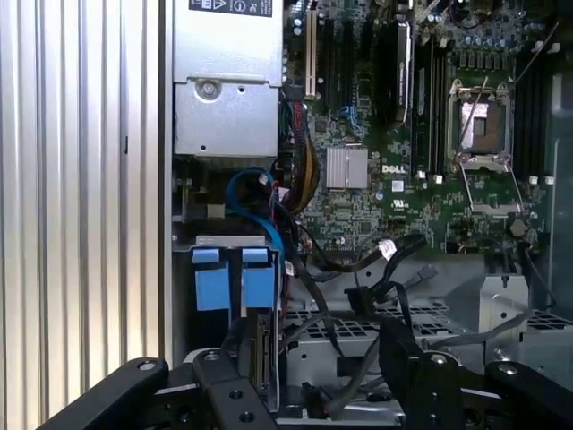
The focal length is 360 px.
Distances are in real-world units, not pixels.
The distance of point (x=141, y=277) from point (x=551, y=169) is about 47 centimetres.
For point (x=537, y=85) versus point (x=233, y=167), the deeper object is point (x=537, y=85).
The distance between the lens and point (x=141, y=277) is 38 centimetres.
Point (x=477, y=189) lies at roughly 40 centimetres from the camera.
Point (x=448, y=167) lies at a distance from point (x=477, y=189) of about 4 centimetres.
